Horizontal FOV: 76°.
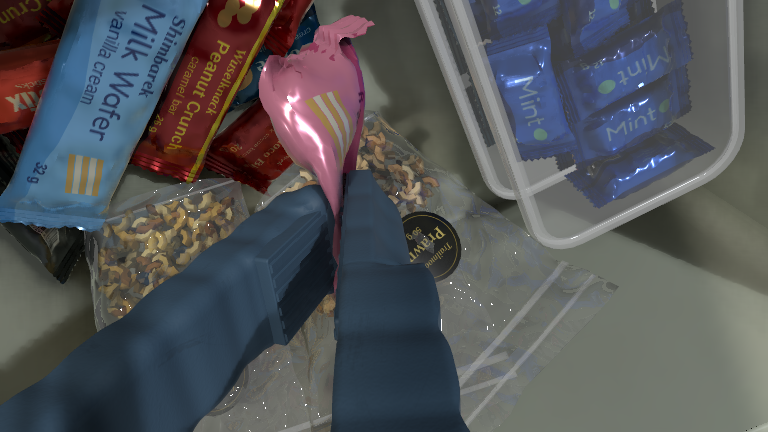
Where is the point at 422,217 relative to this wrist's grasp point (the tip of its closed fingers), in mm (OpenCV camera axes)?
(35, 2, 79)

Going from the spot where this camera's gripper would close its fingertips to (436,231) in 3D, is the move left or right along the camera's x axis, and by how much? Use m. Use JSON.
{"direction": "right", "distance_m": 0.043}

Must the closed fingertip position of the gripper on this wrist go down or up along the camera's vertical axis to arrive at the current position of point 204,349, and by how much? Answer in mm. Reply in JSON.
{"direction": "down", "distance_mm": 34}

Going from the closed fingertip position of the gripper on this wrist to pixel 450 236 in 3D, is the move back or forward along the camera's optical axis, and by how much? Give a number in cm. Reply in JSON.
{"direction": "forward", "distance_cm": 8.0}

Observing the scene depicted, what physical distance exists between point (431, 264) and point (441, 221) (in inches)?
1.00

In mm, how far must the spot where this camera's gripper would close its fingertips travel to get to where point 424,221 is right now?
87

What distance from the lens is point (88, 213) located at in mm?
269

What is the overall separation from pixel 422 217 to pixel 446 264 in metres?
0.03

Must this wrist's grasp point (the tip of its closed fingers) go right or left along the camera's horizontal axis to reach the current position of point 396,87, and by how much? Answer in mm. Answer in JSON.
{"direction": "right", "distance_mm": 21}

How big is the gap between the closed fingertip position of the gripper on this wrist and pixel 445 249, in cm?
9.2

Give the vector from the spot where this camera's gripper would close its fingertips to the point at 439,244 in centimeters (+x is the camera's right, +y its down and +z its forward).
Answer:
(4.4, 1.7, 7.7)

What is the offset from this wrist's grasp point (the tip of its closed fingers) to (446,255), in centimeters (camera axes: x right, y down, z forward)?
(4.8, 2.3, 7.6)

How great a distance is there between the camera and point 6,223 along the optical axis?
0.26 m

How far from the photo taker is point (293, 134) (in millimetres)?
151

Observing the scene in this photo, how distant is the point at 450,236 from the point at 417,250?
0.02 metres

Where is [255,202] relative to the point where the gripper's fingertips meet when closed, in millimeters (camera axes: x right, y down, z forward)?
(-72, -8, 135)

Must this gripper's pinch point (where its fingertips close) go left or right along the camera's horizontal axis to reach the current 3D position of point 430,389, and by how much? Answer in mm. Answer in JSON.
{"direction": "right", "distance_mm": 21}

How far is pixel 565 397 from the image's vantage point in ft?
0.81

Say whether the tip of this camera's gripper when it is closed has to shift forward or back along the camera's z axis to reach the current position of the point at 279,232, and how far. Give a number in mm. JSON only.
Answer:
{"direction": "back", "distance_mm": 45}

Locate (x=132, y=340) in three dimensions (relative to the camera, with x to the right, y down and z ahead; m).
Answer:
(-0.054, 0.027, 0.105)
